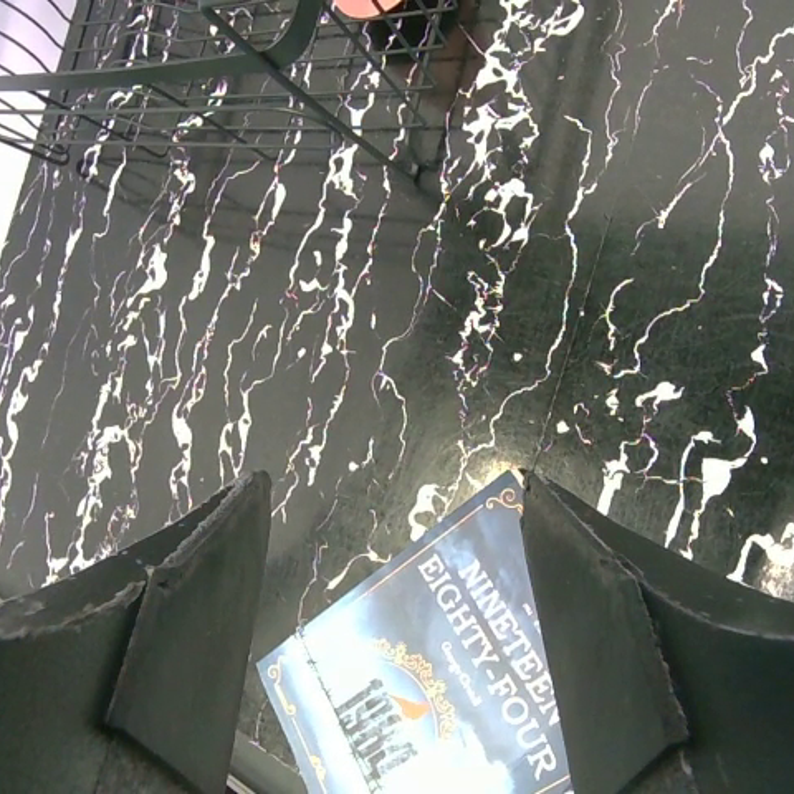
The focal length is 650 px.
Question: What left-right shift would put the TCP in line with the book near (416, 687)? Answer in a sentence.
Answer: Centering the tool tip on the book calls for a sideways translation of 0.5 inches right.

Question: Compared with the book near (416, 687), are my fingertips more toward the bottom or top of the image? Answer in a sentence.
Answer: The fingertips are closer to the top edge than the book near (416, 687).

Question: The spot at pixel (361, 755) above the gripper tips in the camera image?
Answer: No.

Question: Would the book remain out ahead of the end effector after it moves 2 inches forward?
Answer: No.

